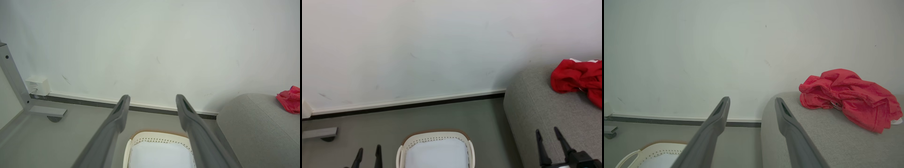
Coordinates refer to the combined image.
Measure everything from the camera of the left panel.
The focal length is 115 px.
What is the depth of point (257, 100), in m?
0.514
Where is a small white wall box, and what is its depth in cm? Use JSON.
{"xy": [38, 85], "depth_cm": 57.9}
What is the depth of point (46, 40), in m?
0.506
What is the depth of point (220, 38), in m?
0.534
